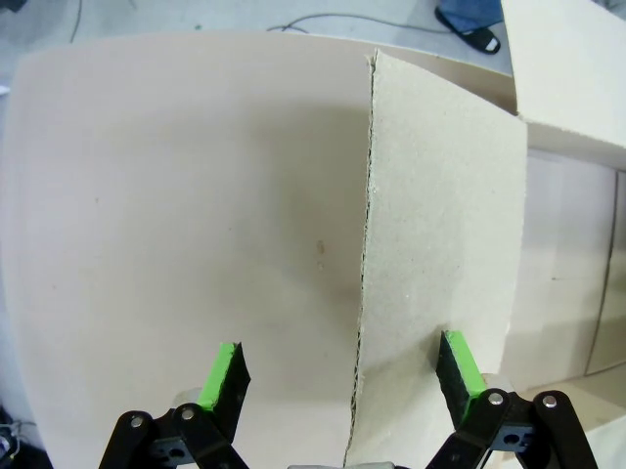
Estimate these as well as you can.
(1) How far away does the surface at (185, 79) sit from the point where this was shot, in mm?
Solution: Roughly 253 mm
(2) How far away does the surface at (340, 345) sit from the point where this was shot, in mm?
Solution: Roughly 290 mm
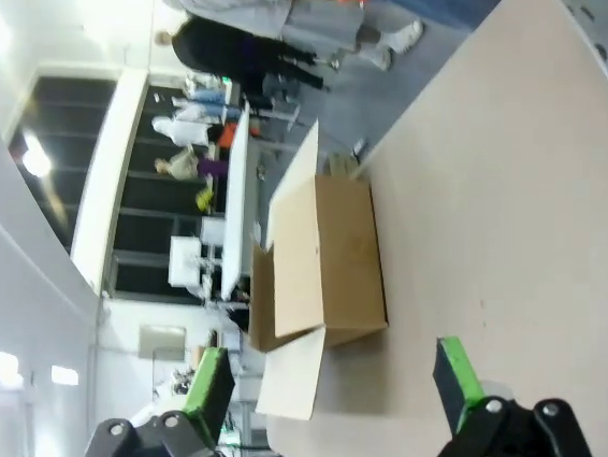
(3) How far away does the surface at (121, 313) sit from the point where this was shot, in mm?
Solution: Roughly 5252 mm
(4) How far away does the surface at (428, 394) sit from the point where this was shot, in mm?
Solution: Roughly 438 mm
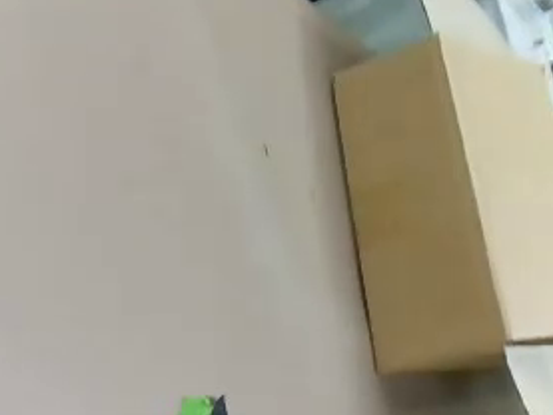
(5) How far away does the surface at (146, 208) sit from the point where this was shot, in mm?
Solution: Roughly 377 mm
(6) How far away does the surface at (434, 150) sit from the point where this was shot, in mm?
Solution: Roughly 521 mm
